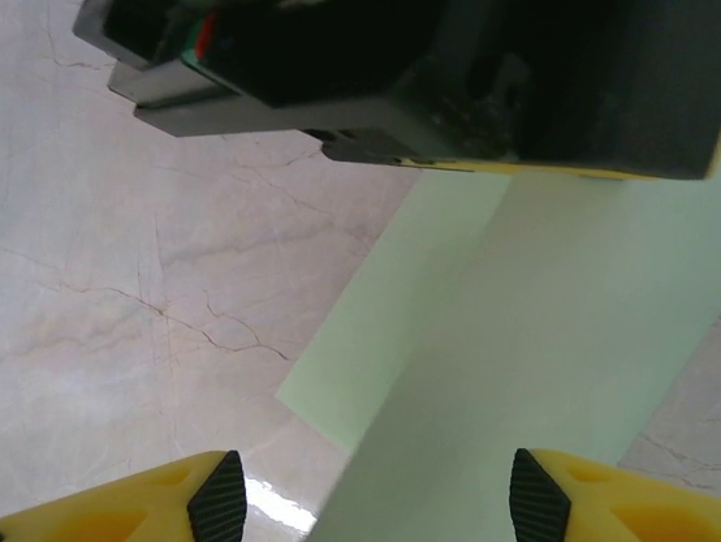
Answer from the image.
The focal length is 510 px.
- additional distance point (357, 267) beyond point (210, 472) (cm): 9
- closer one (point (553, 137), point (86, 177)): point (553, 137)
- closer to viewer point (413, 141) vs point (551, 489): point (413, 141)
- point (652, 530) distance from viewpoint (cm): 7
